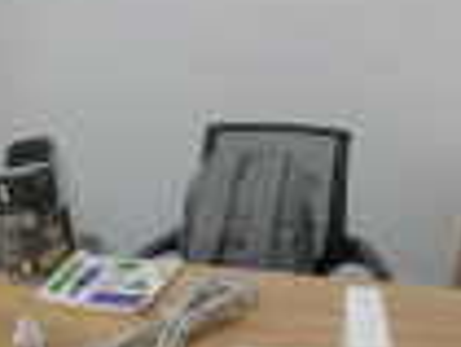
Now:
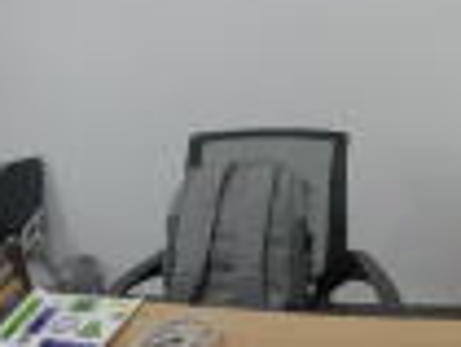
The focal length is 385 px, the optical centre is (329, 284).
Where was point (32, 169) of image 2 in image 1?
[42, 148]
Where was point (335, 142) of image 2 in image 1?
[339, 139]
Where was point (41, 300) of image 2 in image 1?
[84, 261]
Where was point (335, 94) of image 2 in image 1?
[337, 94]
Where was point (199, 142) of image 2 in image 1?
[215, 132]
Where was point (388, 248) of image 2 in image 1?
[378, 239]
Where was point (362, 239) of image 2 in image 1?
[358, 227]
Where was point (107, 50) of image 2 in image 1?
[123, 39]
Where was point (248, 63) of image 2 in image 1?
[257, 60]
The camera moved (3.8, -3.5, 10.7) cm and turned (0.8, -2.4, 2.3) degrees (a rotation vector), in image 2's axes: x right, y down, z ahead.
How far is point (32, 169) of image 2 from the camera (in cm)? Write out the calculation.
Match in image 1: (42, 148)
Lens distortion: too large to triangulate
Estimated depth ≈ 131.0 cm
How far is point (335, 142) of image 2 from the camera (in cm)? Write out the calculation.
Match in image 1: (339, 139)
Lens distortion: too large to triangulate
Estimated depth ≈ 89.7 cm
